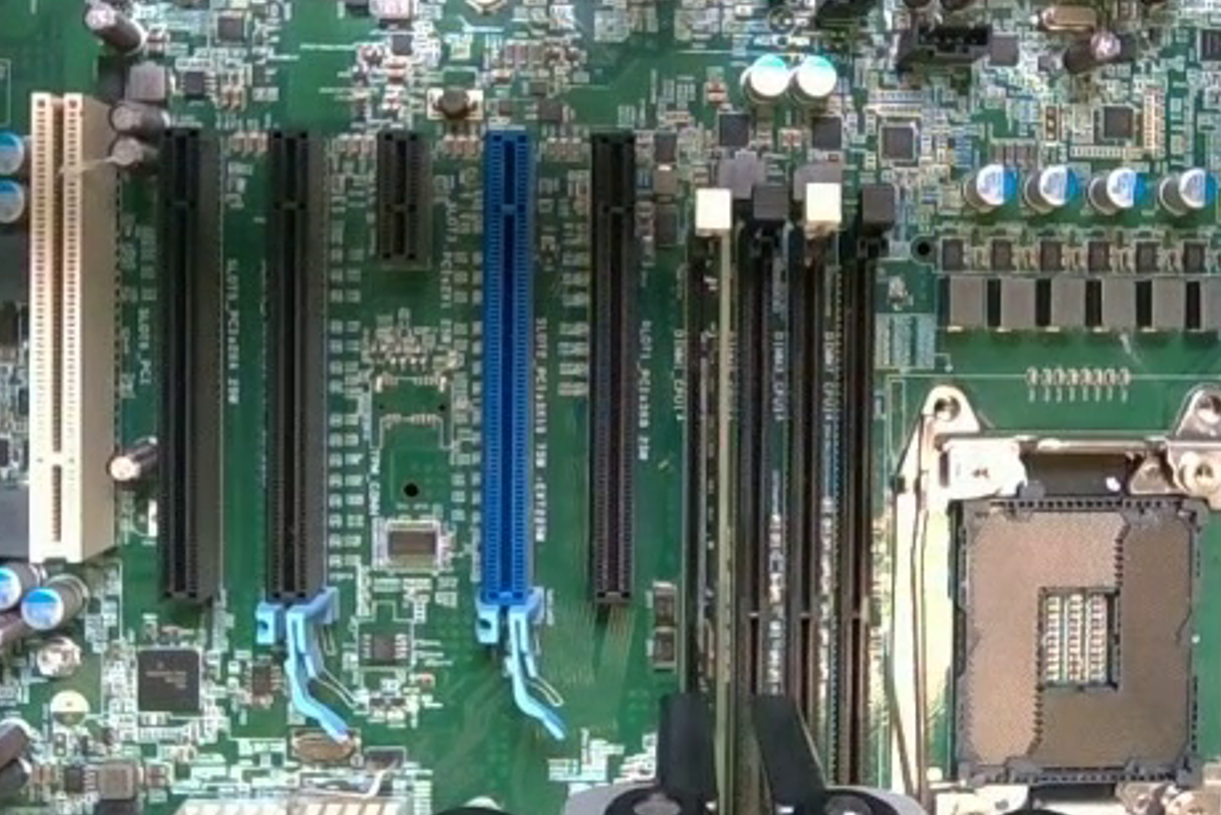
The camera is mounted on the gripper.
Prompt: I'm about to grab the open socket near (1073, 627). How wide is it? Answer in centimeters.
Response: 5.0cm.

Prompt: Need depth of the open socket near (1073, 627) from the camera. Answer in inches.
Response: 8.4in.

